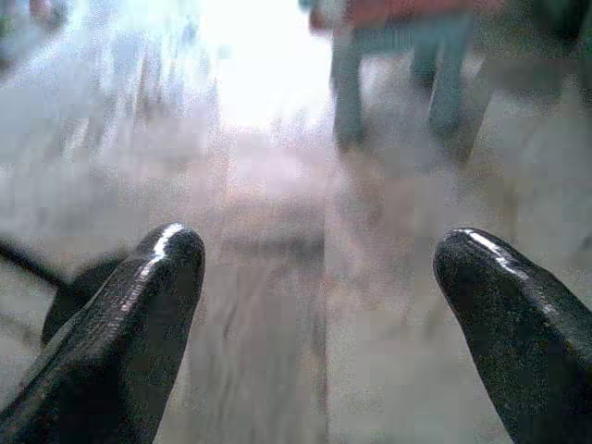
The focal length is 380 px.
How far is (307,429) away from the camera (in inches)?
27.48

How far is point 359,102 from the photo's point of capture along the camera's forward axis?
101.1 centimetres

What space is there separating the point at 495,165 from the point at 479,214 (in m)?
0.164

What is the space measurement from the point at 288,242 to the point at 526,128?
715mm

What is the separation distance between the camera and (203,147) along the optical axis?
1182mm

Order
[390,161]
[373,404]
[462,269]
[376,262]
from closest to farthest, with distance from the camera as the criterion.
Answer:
1. [462,269]
2. [373,404]
3. [376,262]
4. [390,161]

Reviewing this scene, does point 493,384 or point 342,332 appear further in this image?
point 342,332

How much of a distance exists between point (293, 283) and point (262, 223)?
0.630 feet

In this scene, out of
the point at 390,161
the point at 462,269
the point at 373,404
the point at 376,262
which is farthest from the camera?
the point at 390,161

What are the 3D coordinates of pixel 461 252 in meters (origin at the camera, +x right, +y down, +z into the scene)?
(0.040, 0.008, 0.093)

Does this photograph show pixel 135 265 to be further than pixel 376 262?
No

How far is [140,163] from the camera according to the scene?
1.188 m

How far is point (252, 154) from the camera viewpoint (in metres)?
1.126

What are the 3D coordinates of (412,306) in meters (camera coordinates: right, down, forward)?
(0.238, 0.186, 0.798)

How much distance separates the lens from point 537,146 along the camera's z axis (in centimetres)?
96.6

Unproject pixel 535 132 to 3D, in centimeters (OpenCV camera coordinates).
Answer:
(62.6, -23.1, 99.4)

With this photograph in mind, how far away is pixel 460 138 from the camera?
1028mm

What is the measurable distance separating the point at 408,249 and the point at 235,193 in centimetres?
48.8

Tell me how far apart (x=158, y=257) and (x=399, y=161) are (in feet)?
3.266

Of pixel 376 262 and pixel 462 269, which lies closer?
pixel 462 269

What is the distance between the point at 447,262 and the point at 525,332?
0.103 ft

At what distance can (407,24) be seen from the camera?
34.41 inches

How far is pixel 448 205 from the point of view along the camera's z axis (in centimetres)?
90.9
